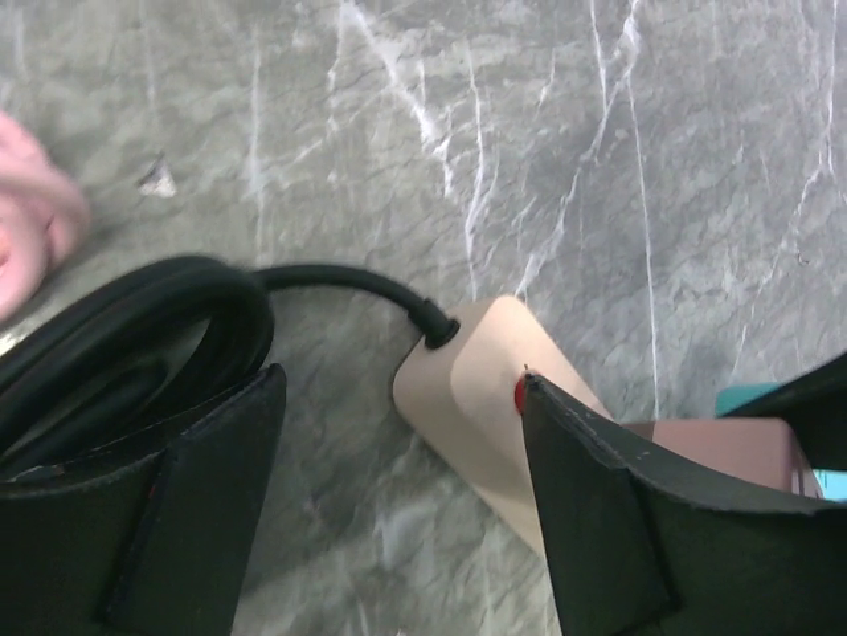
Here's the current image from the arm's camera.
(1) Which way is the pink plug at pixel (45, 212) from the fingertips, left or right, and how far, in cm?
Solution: Left by 7.5 centimeters
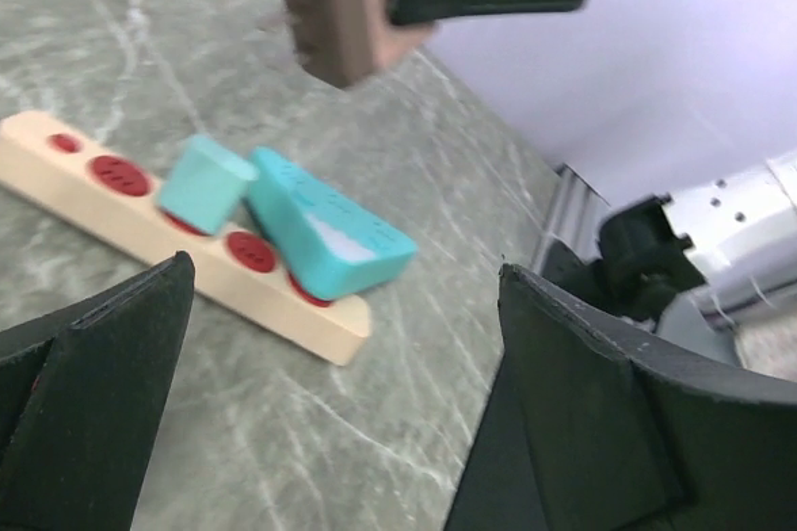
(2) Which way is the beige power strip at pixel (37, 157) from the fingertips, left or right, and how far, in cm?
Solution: Left by 17.4 centimeters
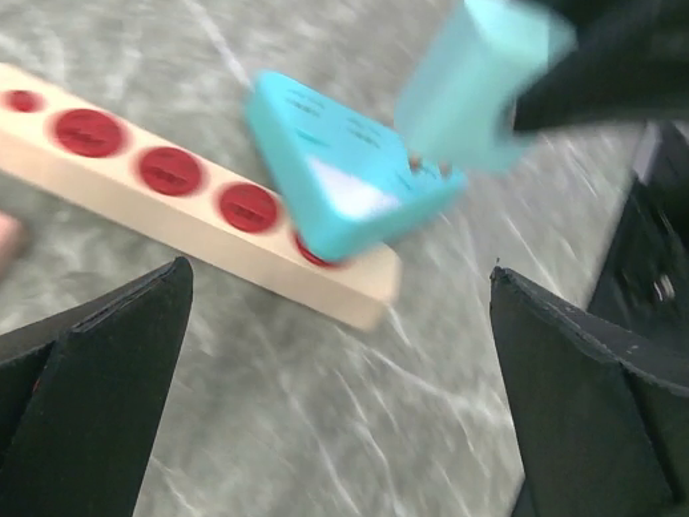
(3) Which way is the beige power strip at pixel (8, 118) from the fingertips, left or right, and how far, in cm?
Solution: Left by 16.7 centimeters
